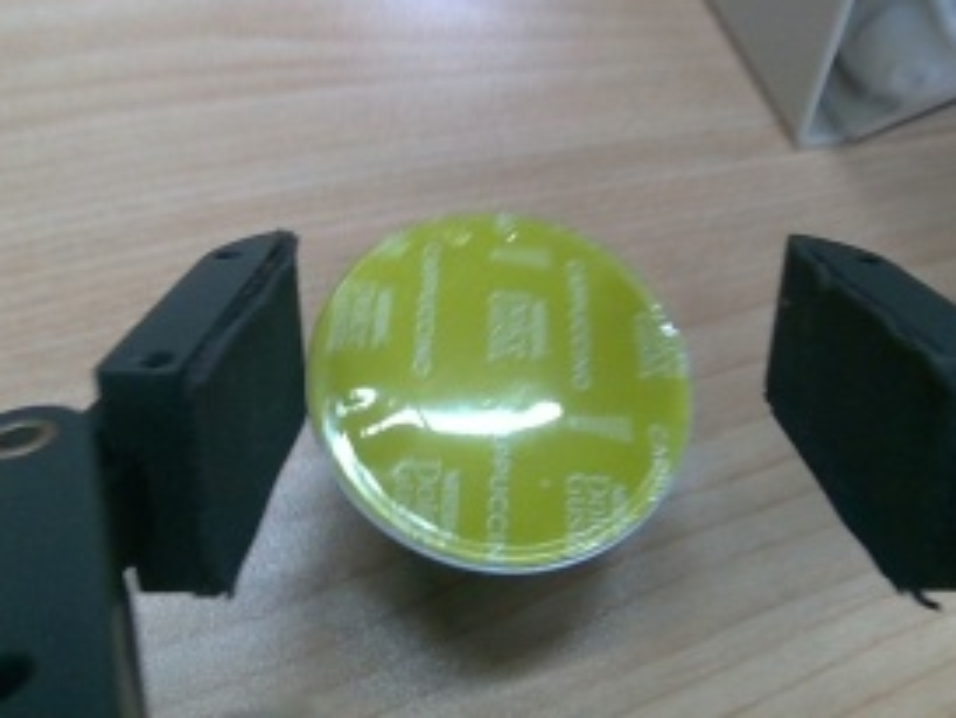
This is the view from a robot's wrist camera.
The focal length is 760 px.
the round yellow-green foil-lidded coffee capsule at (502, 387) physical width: 5.1 centimetres
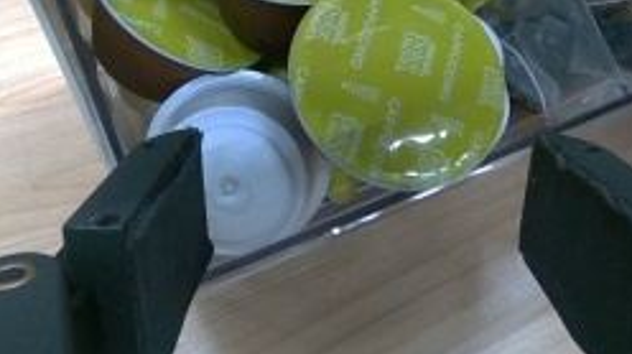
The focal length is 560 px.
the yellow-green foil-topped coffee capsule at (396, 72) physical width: 5.3 centimetres
